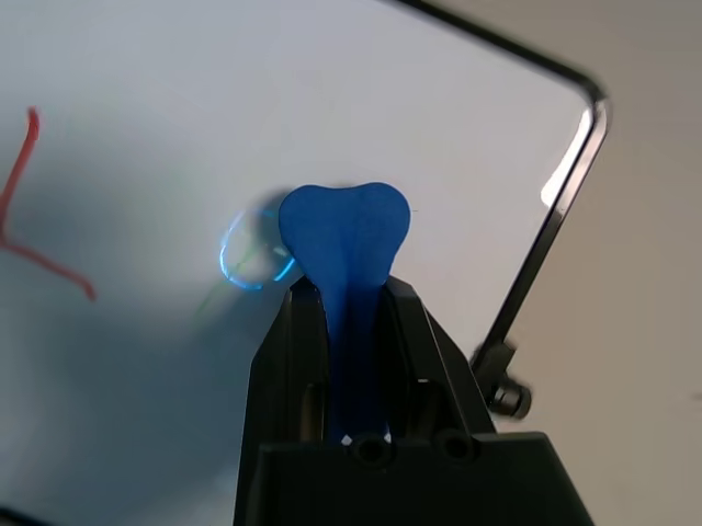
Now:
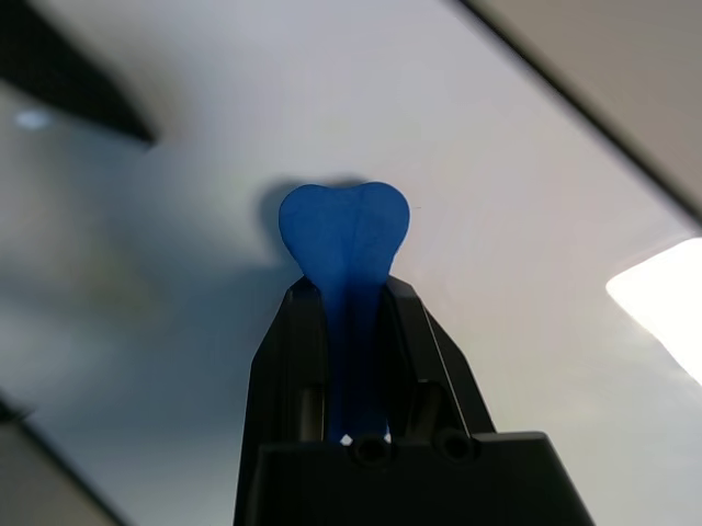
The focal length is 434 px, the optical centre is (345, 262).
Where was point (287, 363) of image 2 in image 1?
on the gripper
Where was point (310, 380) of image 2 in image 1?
on the gripper
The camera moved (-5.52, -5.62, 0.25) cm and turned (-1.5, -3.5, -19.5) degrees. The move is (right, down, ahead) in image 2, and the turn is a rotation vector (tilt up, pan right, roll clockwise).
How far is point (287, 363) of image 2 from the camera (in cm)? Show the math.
Match in image 1: it moves with the camera, so can't triangulate
Depth ≈ 8.6 cm
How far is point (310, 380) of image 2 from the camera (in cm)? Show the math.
Match in image 1: it moves with the camera, so can't triangulate
Depth ≈ 8.2 cm
